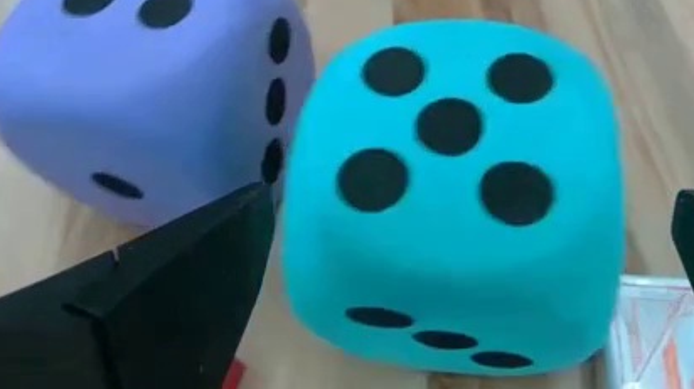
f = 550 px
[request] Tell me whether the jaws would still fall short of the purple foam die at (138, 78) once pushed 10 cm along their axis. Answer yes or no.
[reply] no
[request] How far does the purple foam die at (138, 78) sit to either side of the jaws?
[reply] left: 0.090 m
